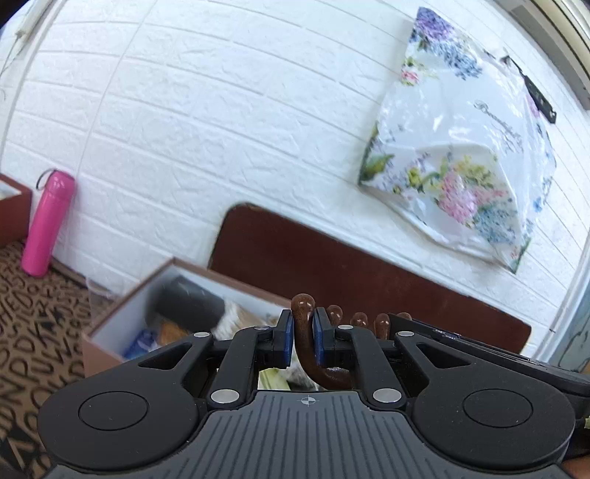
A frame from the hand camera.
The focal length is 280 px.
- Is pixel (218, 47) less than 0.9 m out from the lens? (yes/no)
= yes
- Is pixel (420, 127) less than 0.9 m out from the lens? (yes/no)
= yes
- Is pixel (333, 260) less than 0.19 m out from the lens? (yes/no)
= no
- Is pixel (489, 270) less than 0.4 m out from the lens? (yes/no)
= no
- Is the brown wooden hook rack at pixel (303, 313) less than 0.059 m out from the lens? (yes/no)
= no
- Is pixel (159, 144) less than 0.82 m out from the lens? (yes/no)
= yes
